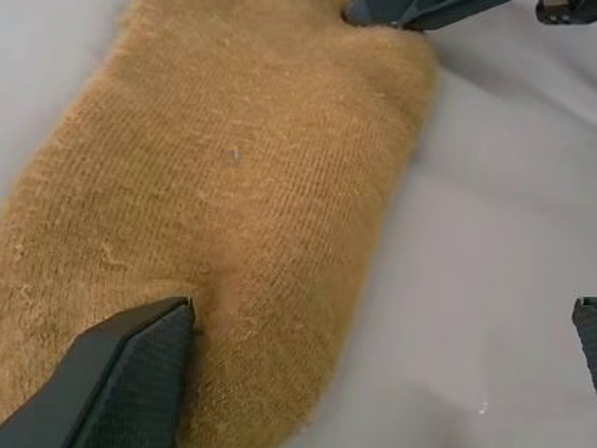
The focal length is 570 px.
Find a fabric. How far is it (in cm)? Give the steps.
Location: (220, 170)
Edge pixels: (38, 154), (360, 287)
Apparent size = √((360 - 38)² + (287 - 154)²) = 348 px
True size ≈ 6.9 cm
Depth = focal length · true size / apparent size = 570 · 6.9 / 348 = 11.3 cm
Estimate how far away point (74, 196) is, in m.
0.104
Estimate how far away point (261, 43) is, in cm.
15.4
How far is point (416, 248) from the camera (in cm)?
13.7
